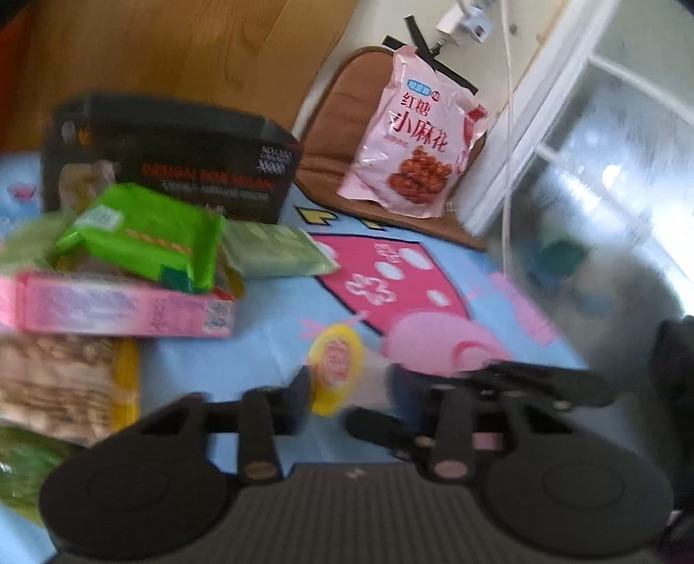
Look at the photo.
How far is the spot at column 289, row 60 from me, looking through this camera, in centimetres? That's 32.1 cm.
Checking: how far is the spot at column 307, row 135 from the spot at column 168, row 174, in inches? About 11.3 in.
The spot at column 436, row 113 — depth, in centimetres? Roughly 37.4 cm.
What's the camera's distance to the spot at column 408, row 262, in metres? The spot at column 408, row 262 sits about 0.348 m away.
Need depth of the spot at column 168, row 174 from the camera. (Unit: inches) 7.1 in or so.
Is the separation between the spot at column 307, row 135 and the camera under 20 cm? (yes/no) No
